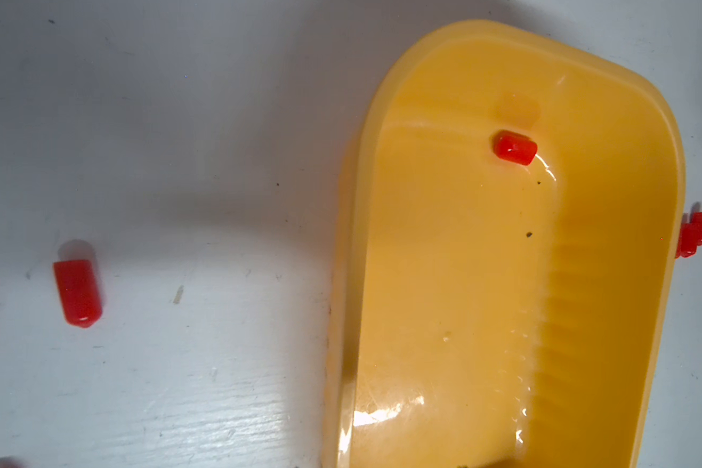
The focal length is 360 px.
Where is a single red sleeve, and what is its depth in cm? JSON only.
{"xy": [515, 148], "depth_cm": 19.3}
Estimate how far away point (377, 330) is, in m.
0.188
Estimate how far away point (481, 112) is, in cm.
17.7
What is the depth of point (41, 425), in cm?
14.4
